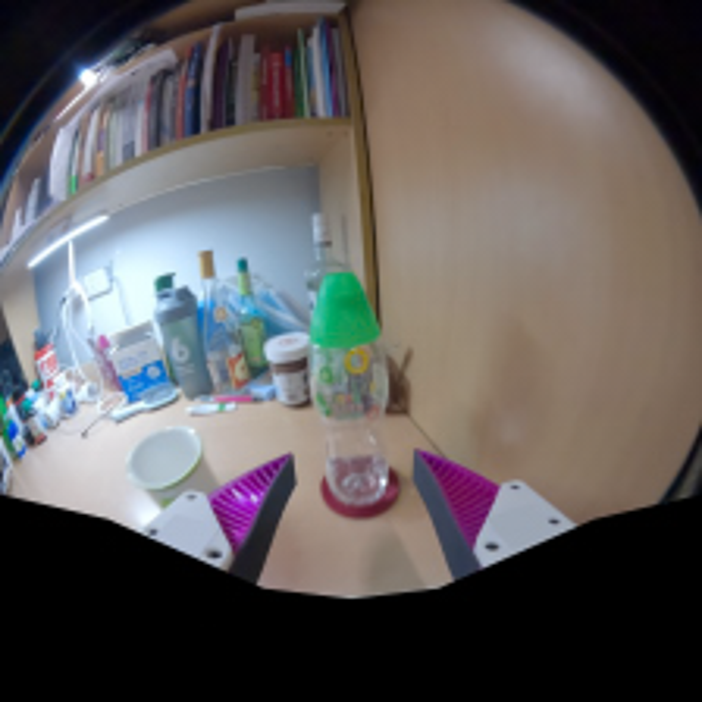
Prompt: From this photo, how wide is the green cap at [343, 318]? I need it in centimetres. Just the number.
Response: 4.0

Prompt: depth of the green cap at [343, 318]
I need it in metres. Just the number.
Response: 0.185

